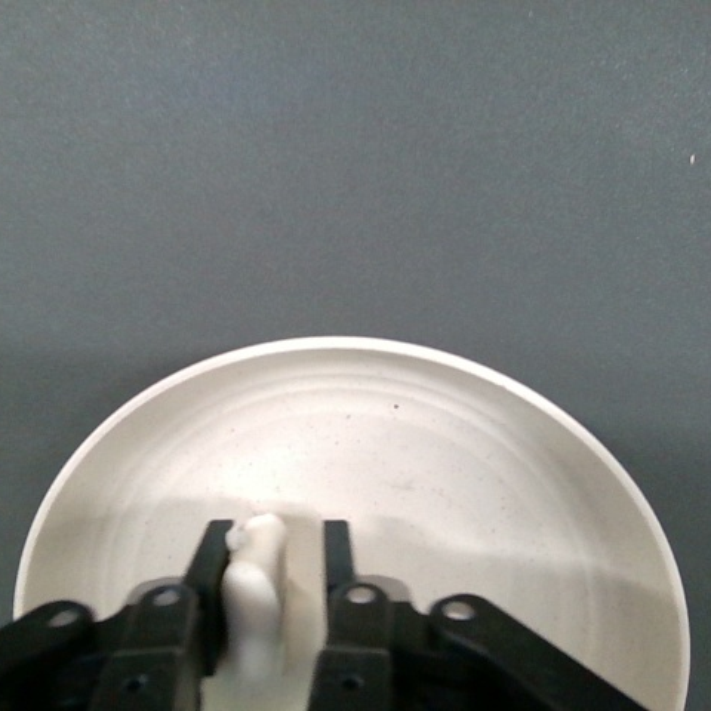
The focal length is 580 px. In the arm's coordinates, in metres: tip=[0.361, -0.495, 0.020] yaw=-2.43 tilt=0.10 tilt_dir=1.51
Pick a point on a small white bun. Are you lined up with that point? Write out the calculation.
Small white bun: pixel (256, 593)
Spot straight below the gripper: (279, 578)
Gap right in the image ≈ -0.001 m
Gap up in the image ≈ 0.014 m, ignoring height (the point only appears below the landing spot because of the viewpoint)
Image right, in the arm's axes = (cos(yaw), sin(yaw)) = (cos(-2.43), sin(-2.43)) = (-0.757, -0.653)
Image up, in the arm's axes = (-sin(yaw), cos(yaw)) = (0.653, -0.757)
Move = gap right · image right + gap up · image up = -0.001 · (-0.757, -0.653) + 0.014 · (0.653, -0.757) = (0.010, -0.010) m
Target = tip + move = (0.361, -0.495) + (0.010, -0.010) = (0.371, -0.505) m
Length of the move = √(0.010² + (-0.010)²) = 0.014 m
Lined up (within 0.02 m)? 0.014 < 0.02, so yes
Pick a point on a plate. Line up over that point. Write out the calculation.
Plate: pixel (459, 445)
Spot straight below the gripper: (279, 578)
Gap right in the image ≈ 0.053 m
Gap up in the image ≈ 0.034 m
Image right, in the arm's axes = (cos(yaw), sin(yaw)) = (cos(-2.43), sin(-2.43)) = (-0.757, -0.653)
Image up, in the arm's axes = (-sin(yaw), cos(yaw)) = (0.653, -0.757)
Move = gap right · image right + gap up · image up = 0.053 · (-0.757, -0.653) + 0.034 · (0.653, -0.757) = (-0.018, -0.060) m
Target = tip + move = (0.361, -0.495) + (-0.018, -0.060) = (0.343, -0.555) m
Length of the move = √((-0.018)² + (-0.060)²) = 0.063 m
Lined up before moving (within 0.02 m)? 0.063 ≥ 0.02, so no
